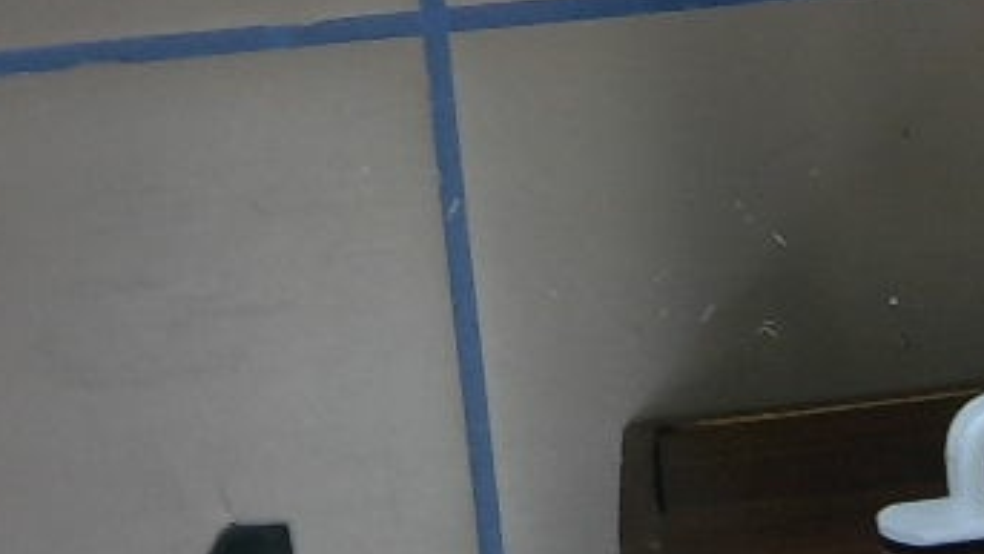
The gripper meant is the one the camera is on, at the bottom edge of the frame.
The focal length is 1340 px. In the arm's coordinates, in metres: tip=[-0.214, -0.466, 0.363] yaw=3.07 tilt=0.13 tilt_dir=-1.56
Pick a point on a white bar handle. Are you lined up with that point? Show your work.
White bar handle: at (971, 512)
Where the gripper would land: (665, 240)
Offset right in the image ≈ 0.078 m
Offset up in the image ≈ -0.057 m
Image right, in the arm's axes = (cos(yaw), sin(yaw)) = (cos(3.07), sin(3.07)) = (-0.997, 0.072)
Image up, in the arm's axes = (-sin(yaw), cos(yaw)) = (-0.072, -0.997)
Move = offset right * image right + offset up * image up = 0.078 * (-0.997, 0.072) + (-0.057) * (-0.072, -0.997) = (-0.074, 0.062) m
New position = tip + move = (-0.214, -0.466) + (-0.074, 0.062) = (-0.288, -0.404) m
Distance to move = sqrt((-0.074)^2 + 0.062^2) = 0.097 m
Lined up (within 0.02 m)? 0.097 >= 0.02, so no
